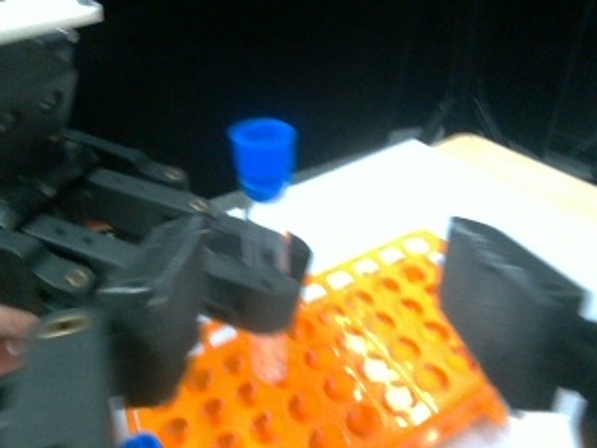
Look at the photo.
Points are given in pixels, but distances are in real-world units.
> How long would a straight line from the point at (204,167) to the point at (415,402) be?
1093 mm
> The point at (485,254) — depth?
85 mm
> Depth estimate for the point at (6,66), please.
139 mm
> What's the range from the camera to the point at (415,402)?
214 mm
